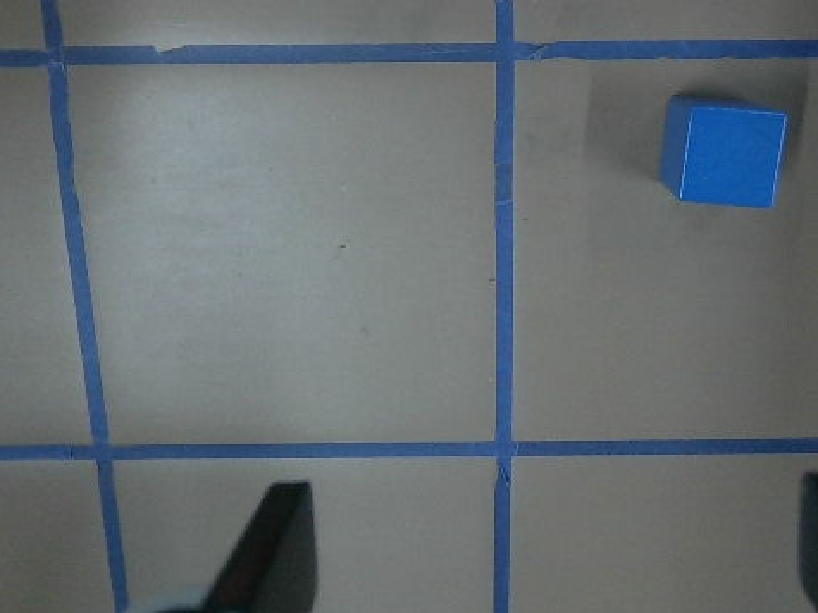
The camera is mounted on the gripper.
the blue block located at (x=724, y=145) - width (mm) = 62
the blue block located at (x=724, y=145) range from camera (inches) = 16
